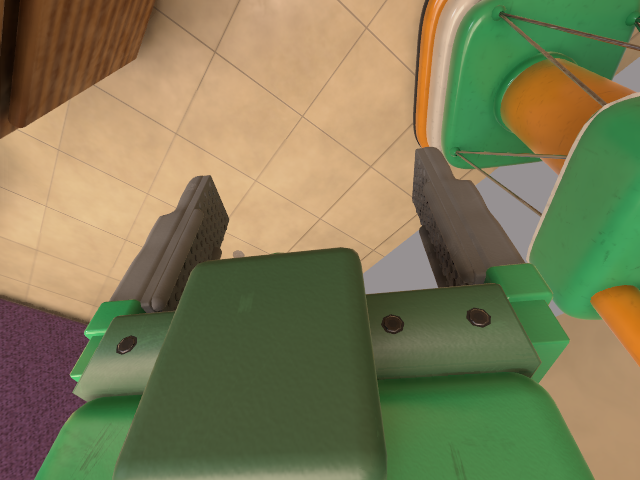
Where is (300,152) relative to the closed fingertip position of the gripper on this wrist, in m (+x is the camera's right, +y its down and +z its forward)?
(-0.072, -0.308, 1.058)

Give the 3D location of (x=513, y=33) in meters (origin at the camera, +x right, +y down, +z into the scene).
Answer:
(0.425, -0.454, 0.700)

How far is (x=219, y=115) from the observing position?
1.118 metres

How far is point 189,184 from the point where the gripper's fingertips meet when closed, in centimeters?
5.8

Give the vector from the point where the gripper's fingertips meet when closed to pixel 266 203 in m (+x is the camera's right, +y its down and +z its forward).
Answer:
(-0.228, -0.132, 1.219)

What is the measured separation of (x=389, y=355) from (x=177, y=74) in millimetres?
1210

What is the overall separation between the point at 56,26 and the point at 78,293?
170.6 cm

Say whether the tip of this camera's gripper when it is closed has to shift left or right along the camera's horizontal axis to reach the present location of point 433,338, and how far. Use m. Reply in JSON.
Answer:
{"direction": "right", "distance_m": 0.026}

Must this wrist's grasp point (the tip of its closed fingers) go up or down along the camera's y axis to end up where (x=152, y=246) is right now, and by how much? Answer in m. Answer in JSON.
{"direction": "down", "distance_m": 0.028}

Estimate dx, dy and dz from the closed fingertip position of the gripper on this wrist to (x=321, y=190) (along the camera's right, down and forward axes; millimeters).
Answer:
(9, -181, 1175)

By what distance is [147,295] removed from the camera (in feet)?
0.324

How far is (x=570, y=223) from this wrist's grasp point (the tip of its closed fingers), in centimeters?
42.2

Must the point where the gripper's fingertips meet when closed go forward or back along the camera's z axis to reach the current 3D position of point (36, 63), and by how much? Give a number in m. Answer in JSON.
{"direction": "forward", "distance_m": 0.360}

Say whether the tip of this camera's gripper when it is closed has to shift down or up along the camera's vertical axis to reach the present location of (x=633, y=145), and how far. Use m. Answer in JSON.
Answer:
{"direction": "up", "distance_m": 0.070}

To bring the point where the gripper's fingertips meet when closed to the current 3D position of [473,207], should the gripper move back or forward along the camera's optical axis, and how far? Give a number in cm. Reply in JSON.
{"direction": "back", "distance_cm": 4.9}

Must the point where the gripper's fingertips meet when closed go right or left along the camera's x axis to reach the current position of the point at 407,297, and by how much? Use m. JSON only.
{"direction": "right", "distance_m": 0.023}

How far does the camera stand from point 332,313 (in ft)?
0.153

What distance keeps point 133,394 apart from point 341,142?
119.5 cm

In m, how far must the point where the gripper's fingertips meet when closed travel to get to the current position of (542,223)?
0.468

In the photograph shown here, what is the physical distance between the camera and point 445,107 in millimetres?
849
